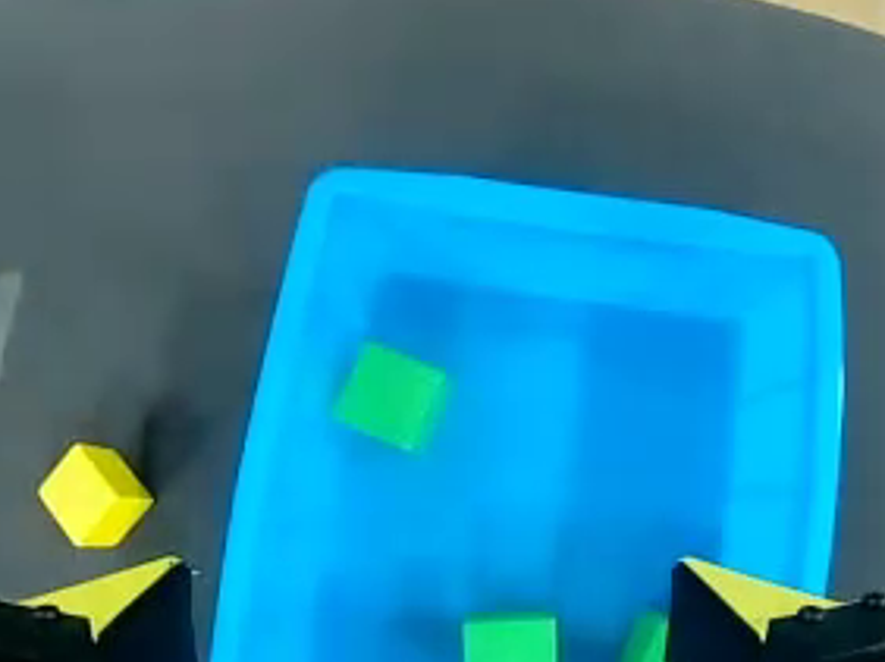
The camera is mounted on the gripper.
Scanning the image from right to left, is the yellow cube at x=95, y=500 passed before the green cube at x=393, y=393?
no
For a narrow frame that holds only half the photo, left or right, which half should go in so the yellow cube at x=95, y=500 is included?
left
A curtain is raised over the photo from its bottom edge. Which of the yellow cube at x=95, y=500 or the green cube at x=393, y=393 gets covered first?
the yellow cube
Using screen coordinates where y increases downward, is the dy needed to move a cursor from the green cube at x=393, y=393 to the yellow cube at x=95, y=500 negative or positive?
positive
